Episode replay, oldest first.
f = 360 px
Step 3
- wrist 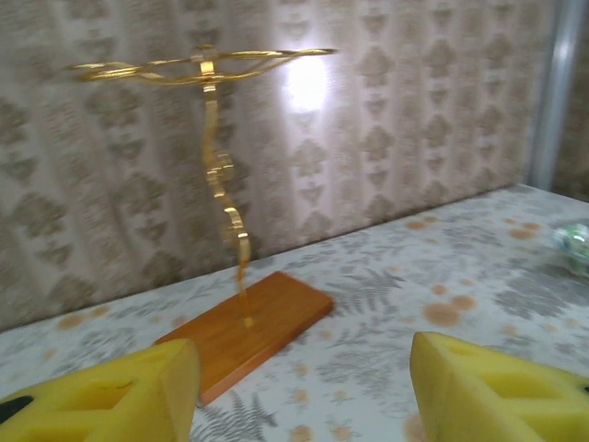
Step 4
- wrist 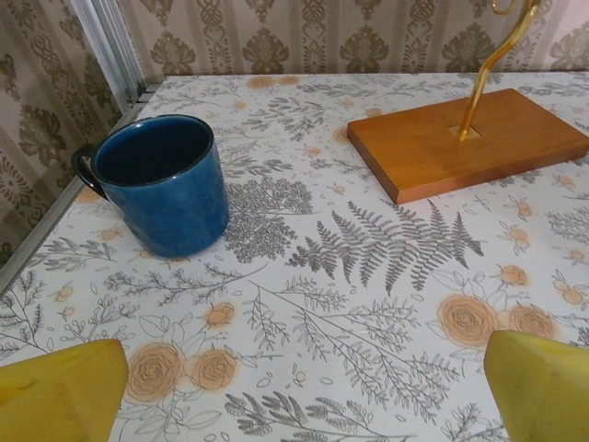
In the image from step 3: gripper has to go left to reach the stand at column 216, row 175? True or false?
true
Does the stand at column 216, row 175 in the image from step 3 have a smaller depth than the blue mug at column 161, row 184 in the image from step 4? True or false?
false
